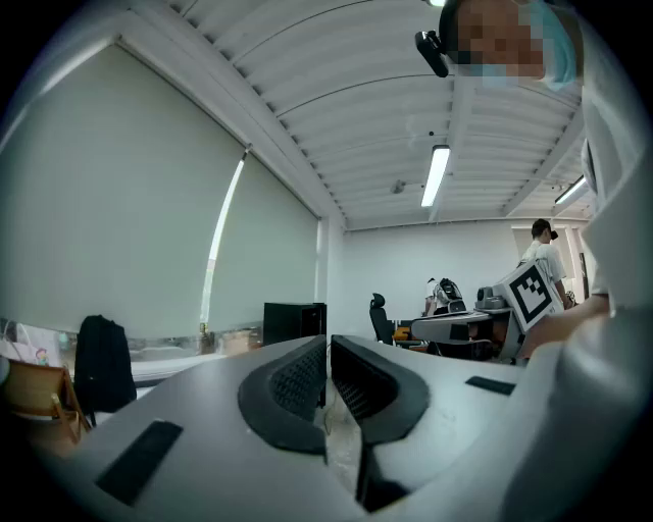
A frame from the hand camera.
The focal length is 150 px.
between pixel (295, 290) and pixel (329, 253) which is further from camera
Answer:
Looks like pixel (329, 253).
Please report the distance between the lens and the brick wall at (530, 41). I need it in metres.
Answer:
I don't see the brick wall anywhere in the frame.
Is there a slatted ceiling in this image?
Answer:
yes
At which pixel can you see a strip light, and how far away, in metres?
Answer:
(436, 172), 1.47 m
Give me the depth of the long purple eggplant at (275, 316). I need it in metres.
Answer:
I can't find the long purple eggplant in this picture.
